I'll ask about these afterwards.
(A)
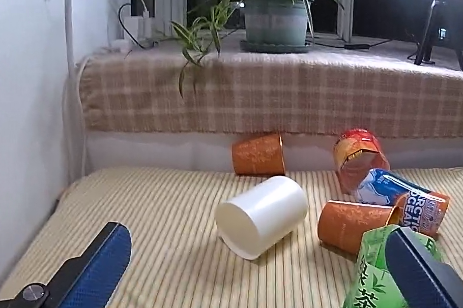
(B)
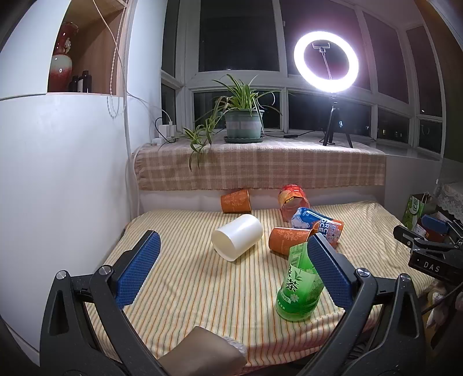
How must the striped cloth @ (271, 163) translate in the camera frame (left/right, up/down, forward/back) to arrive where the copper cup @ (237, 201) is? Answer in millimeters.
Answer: left: 101, then down: 110, then back: 13
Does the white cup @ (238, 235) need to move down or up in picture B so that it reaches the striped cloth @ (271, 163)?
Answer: up
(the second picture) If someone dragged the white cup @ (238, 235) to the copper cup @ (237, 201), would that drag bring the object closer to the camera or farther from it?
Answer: farther
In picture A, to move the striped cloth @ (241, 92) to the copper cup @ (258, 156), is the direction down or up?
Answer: down
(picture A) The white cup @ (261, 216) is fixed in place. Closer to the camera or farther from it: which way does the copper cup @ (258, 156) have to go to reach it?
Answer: closer
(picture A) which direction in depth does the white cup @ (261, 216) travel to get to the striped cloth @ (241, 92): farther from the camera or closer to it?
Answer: farther
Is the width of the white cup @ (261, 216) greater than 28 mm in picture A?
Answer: yes
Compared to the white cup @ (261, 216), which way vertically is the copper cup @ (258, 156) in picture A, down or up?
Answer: up
